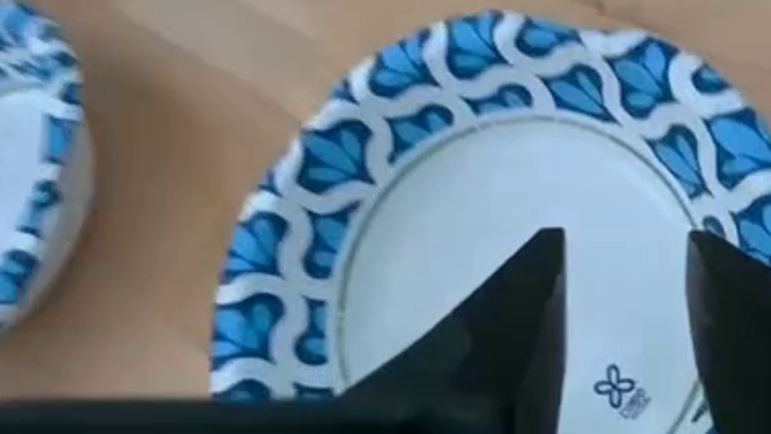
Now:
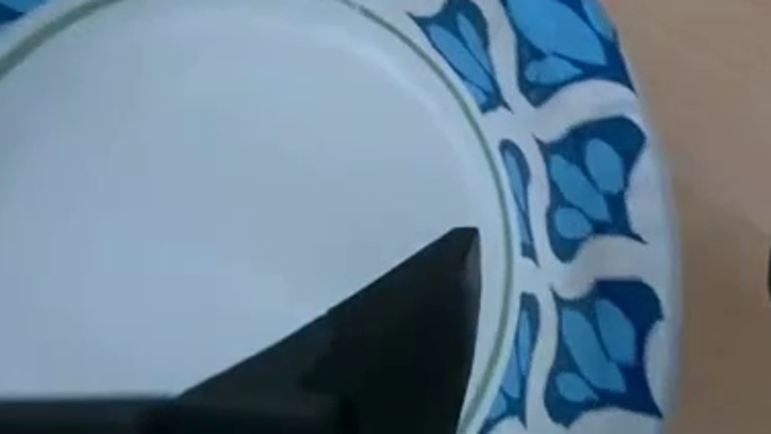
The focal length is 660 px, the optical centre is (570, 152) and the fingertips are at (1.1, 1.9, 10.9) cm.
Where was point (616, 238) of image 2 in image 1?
out of view
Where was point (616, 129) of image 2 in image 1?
out of view
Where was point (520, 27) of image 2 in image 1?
[718, 141]
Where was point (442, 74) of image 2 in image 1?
[663, 176]
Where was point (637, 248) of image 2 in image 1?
out of view
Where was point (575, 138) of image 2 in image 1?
[755, 206]
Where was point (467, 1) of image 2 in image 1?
[683, 127]
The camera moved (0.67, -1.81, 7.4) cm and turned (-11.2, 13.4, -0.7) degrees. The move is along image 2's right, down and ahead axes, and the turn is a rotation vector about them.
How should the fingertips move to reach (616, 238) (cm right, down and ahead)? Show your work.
Same point in image 1: out of view, so can't triangulate
Estimated depth ≈ 10.0 cm
Right of the camera = (x - centre x) × depth / focal length = (616 - 570) × 10.0 / 660 = 0.7 cm
Down from the camera = (y - centre y) × depth / focal length = (238 - 152) × 10.0 / 660 = 1.3 cm
Offset = (right, down, depth) - fingertips = (0.7, 1.3, 10.0) - (1.1, 1.9, 10.9) = (-0.4, -0.6, -0.9) cm
Is that point where the fingertips would close? yes
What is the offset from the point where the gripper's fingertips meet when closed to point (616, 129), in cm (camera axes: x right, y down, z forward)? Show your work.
Same point in image 1: out of view, so can't triangulate
Estimated depth ≈ 10.0 cm
Right of the camera = (x - centre x) × depth / focal length = (616 - 570) × 10.0 / 660 = 0.7 cm
Down from the camera = (y - centre y) × depth / focal length = (129 - 152) × 10.0 / 660 = -0.3 cm
Offset = (right, down, depth) - fingertips = (0.7, -0.3, 10.0) - (1.1, 1.9, 10.9) = (-0.4, -2.2, -0.9) cm
Is that point where the fingertips would close? no
